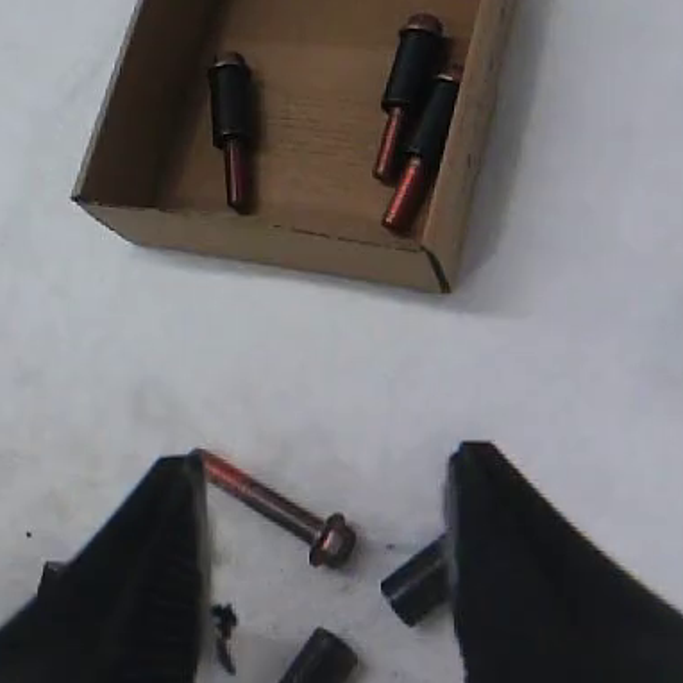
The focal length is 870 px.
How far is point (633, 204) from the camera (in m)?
0.331
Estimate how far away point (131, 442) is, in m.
0.358
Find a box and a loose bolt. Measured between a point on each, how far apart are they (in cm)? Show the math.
Box: pixel (310, 42), depth ≈ 40.3 cm
Loose bolt: pixel (274, 506), depth ≈ 33.2 cm
Offset across the image ≈ 19.3 cm
Depth offset = 40.3 - 33.2 = 7.1 cm
Total distance = √(offset across the image² + depth offset²) = √(19.3² + 7.1²) = 20.6 cm
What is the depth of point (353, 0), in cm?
40.5
